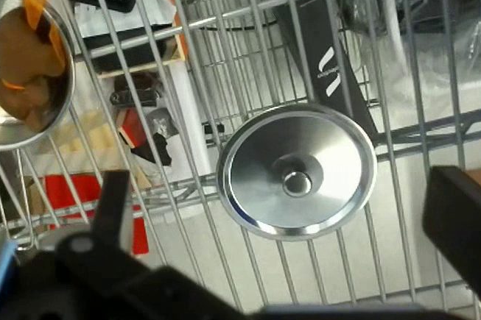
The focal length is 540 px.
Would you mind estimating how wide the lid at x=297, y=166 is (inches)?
3.8 in
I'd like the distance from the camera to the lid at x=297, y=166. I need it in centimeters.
33.5 cm
